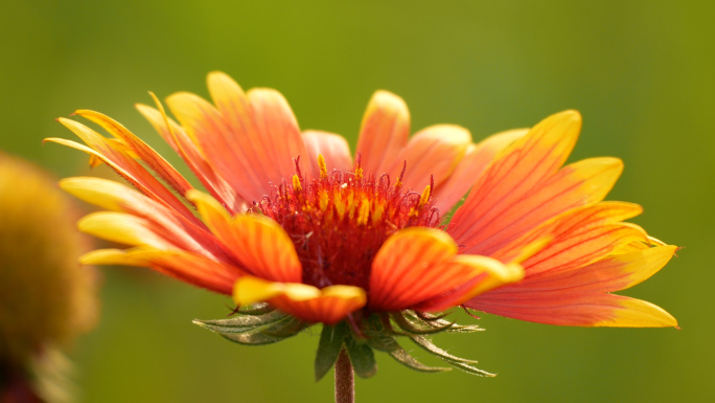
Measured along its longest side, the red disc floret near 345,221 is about 2.2 cm.
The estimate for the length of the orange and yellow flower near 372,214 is 7.2 cm.
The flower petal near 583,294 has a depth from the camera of 12.8 cm.
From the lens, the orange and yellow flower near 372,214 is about 13.6 cm away.
